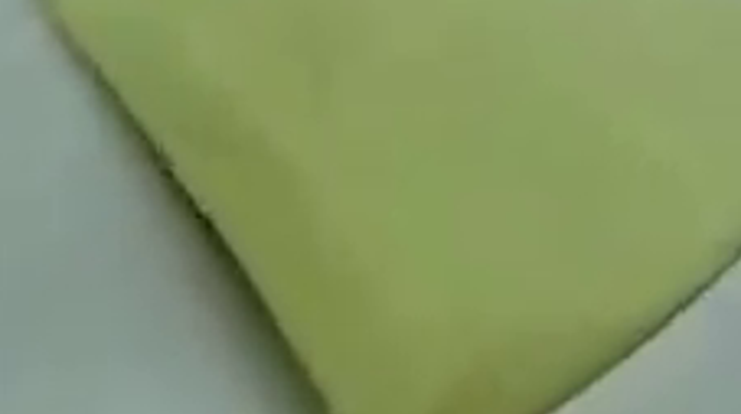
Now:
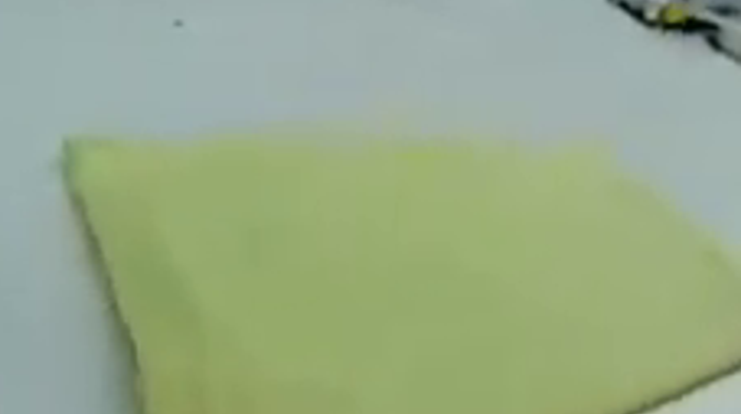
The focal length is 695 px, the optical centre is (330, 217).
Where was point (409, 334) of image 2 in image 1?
[520, 159]
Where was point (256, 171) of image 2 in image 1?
out of view
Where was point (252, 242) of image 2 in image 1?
[304, 65]
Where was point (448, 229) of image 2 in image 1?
[512, 21]
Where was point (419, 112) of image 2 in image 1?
out of view
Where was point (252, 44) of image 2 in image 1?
out of view
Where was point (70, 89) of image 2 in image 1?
out of view
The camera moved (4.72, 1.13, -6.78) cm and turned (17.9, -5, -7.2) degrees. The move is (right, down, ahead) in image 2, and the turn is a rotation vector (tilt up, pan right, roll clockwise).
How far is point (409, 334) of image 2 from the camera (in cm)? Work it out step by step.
Match in image 1: (520, 159)
Lens distortion: small
Corrected for the turn = (520, 159) rotated by (-17.9, 5, 7.2) degrees = (586, 410)
Disparity in x = 586 - 409 = 177 px
Pixels from centre = 586 - 330 = 256 px
Depth = (focal length * move right - pixels from centre * move ahead) / disparity = (695 * 4.72 - 256 * (-6.78)) / 177 = (3280.4 - (-1735.68)) / 177 = 5016.08 / 177 = 28.3 cm
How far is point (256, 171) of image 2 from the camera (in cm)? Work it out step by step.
Match in image 1: out of view, so can't triangulate
Depth ≈ 35.3 cm
